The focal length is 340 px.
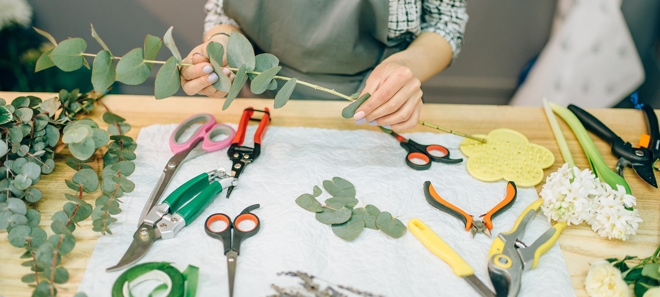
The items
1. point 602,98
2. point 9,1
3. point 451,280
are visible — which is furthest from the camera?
point 602,98

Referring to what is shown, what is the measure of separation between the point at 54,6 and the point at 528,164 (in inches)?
62.4

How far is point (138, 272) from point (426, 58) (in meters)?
0.73

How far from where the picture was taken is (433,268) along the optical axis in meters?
0.52

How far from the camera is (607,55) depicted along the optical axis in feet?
4.38

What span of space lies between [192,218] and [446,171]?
492mm

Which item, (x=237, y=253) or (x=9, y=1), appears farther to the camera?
(x=9, y=1)

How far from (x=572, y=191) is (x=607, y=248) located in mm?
113

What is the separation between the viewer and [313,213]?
61 centimetres

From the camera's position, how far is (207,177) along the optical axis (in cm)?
63

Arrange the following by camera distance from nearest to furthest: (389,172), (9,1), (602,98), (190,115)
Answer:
1. (389,172)
2. (190,115)
3. (9,1)
4. (602,98)

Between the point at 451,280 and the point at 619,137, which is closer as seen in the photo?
the point at 451,280

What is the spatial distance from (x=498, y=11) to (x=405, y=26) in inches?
27.9

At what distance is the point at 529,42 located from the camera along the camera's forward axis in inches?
56.0

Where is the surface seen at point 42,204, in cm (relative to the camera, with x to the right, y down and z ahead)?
(-51, 10, 61)

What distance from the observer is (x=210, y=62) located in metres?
0.59

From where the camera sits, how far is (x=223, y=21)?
89 centimetres

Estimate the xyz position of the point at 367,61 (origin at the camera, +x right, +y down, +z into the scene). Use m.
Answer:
(0.10, -0.24, 0.94)

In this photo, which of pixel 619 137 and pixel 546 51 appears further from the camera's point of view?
pixel 546 51

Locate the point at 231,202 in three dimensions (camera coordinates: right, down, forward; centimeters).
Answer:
(-18, 10, 62)

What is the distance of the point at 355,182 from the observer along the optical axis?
68 centimetres

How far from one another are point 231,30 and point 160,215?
0.51 metres

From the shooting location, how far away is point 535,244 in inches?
21.2
